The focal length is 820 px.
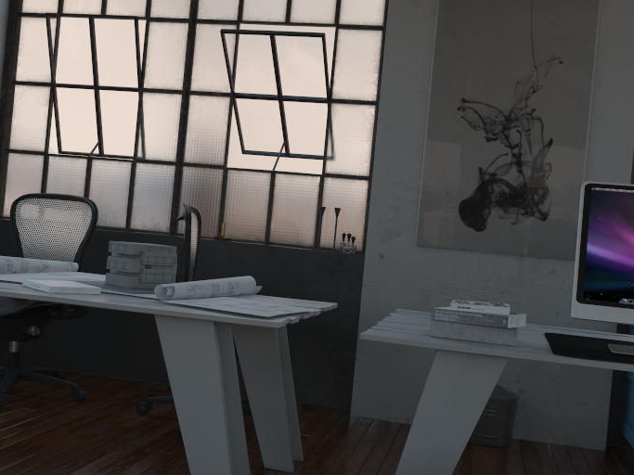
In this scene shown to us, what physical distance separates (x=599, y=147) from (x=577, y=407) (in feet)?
4.52

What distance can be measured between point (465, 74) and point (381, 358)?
1.62m

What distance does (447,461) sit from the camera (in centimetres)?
252

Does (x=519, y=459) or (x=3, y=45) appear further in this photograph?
(x=3, y=45)

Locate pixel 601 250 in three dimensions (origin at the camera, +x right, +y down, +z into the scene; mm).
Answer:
(963, 46, 2802)

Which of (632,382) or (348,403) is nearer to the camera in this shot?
(632,382)

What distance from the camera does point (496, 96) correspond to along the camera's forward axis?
4443 millimetres

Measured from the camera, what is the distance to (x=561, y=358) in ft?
7.86

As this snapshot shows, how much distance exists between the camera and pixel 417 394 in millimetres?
4515

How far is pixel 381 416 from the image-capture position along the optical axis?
14.9 feet

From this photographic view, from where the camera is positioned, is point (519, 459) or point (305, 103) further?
point (305, 103)

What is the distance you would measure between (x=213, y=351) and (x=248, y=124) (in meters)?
2.78

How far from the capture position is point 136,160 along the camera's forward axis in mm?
5198

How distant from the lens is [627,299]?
9.03 ft

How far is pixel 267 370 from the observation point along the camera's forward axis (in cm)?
342

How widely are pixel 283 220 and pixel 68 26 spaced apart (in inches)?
72.7

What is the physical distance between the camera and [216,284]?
332 centimetres

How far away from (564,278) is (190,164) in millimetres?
2329

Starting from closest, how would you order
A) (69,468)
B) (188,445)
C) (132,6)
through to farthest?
1. (188,445)
2. (69,468)
3. (132,6)

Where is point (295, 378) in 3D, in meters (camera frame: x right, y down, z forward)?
(-0.13, 0.82, 4.82)

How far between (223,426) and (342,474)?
0.96 metres

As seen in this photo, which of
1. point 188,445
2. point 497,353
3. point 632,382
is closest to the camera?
point 497,353

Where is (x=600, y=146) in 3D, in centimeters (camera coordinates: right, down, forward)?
(149, -48, 435)
